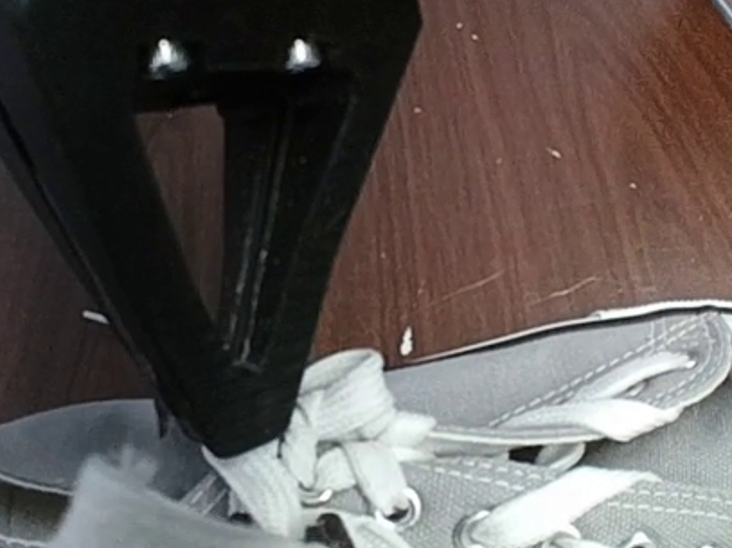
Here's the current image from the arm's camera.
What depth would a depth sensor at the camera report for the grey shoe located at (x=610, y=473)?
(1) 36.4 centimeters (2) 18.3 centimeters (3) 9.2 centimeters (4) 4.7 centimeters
3
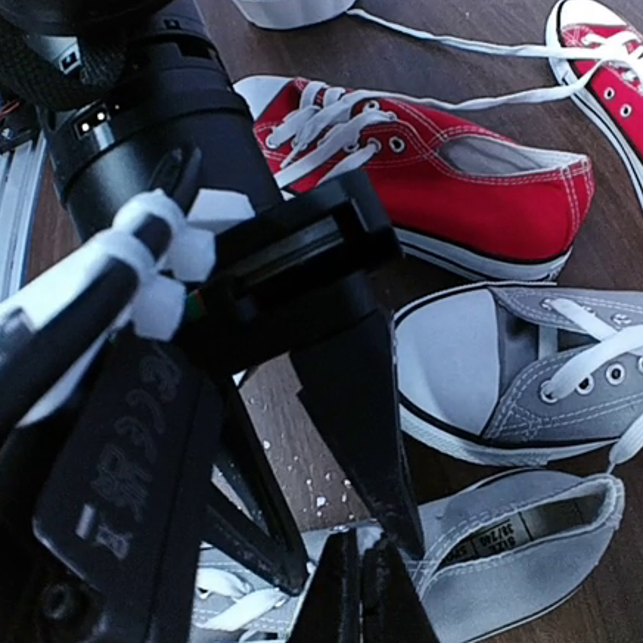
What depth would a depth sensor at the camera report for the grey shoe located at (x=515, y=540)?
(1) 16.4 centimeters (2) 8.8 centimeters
1
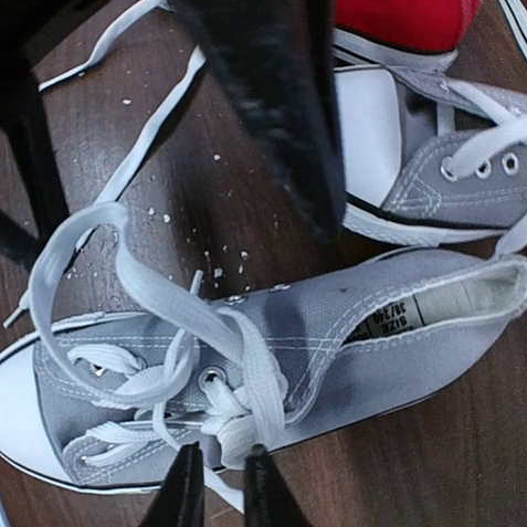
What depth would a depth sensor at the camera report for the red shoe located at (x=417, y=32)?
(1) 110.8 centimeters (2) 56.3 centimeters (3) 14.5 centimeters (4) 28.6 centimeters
3
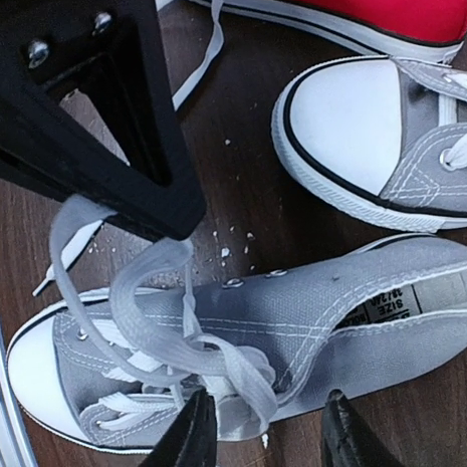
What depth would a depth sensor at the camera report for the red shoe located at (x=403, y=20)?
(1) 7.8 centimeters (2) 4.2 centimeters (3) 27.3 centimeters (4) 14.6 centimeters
4
